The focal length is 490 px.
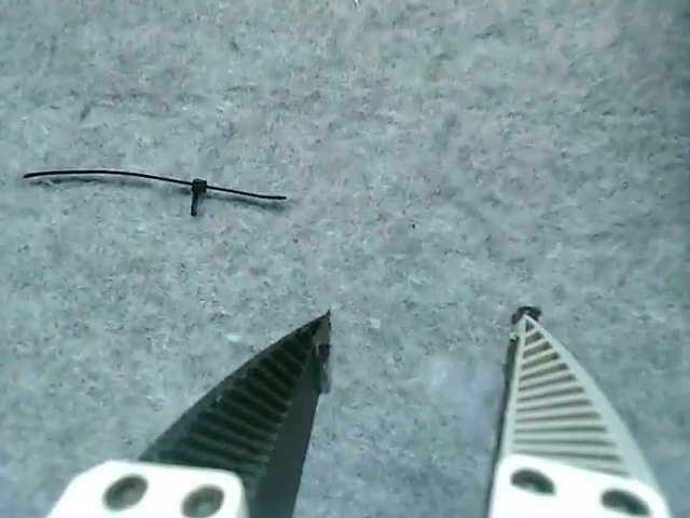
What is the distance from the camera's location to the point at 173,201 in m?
0.191

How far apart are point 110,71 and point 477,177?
0.153m

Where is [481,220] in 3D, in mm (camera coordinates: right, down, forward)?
(49, -13, 173)

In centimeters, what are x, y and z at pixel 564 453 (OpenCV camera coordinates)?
(3.7, 3.3, 8.3)

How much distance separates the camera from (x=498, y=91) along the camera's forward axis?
6.95 inches

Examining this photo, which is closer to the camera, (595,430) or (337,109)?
(595,430)

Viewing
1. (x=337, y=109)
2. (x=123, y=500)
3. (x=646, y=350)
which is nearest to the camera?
(x=123, y=500)

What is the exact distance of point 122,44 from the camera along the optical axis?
20.1 centimetres

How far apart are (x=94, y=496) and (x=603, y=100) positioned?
18.5cm

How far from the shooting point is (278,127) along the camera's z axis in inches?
7.37

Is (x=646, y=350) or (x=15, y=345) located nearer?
(x=646, y=350)

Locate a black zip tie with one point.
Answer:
(199, 187)

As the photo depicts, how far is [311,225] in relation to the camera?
18.1 centimetres

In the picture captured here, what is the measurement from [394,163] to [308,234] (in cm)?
4.1

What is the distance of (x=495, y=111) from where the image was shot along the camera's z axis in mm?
176

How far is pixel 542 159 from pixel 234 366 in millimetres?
134

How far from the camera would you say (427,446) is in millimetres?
168

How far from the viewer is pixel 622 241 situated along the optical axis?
166 mm
